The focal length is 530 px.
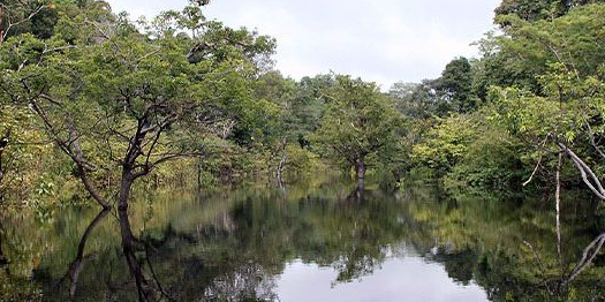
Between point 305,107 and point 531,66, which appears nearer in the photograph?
point 531,66

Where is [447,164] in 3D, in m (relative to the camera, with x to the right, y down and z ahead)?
(9.36, 0.85, 33.99)

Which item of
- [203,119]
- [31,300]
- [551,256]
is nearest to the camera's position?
[31,300]

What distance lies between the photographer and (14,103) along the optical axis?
14.2 metres

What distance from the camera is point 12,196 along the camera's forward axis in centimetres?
1939

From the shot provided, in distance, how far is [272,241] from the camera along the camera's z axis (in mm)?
14713

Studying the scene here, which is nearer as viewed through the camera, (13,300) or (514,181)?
(13,300)

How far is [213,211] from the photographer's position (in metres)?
21.7

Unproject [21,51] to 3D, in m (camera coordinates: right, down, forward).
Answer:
(-7.98, -2.83, 15.28)

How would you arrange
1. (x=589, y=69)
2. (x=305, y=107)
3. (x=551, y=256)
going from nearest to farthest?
(x=551, y=256) → (x=589, y=69) → (x=305, y=107)

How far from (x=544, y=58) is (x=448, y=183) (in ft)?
30.6

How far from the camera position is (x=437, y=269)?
11.0m

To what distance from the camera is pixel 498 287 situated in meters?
9.37

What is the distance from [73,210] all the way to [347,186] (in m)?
18.3

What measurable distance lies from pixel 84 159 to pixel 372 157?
21137 mm

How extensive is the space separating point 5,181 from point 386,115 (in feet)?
75.3

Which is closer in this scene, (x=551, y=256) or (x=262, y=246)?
(x=551, y=256)

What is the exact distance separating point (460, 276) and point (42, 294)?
7.68m

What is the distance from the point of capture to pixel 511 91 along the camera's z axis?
15.0 metres

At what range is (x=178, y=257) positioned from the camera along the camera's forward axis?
12570 mm

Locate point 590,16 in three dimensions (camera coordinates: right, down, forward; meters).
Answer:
(11.23, -5.23, 20.43)

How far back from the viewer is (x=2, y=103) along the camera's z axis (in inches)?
535

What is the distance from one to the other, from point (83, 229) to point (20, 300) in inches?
325
